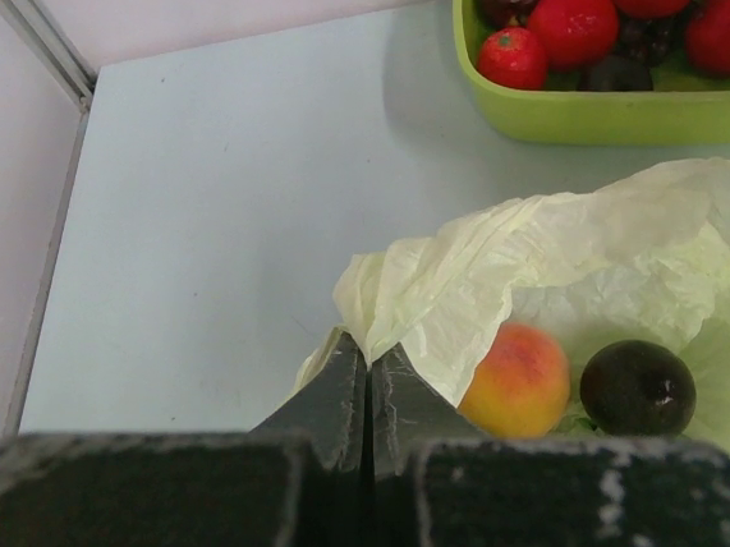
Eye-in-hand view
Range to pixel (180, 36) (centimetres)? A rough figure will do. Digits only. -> 65
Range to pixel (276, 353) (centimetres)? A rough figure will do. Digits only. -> 44
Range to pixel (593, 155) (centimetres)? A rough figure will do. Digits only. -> 49
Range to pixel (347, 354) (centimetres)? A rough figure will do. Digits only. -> 12
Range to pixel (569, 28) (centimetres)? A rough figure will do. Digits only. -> 48
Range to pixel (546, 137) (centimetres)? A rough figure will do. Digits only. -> 49
